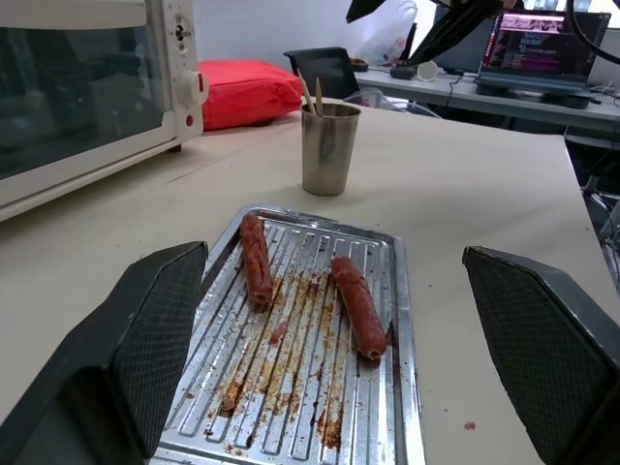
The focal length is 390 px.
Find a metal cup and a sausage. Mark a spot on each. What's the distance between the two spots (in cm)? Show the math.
Metal cup: at (327, 135), depth ~ 39.0 cm
Sausage: at (369, 334), depth ~ 21.9 cm
Difference across the image ~ 16.0 cm
Depth difference = 39.0 - 21.9 = 17.1 cm
Straight-line distance = sqrt(difference across the image**2 + depth difference**2) = sqrt(16.0**2 + 17.1**2) = 23.4 cm
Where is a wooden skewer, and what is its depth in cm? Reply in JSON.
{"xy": [311, 107], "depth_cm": 39.6}
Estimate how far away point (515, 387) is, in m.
0.079
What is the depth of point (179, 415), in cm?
17.9
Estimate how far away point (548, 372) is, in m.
0.069
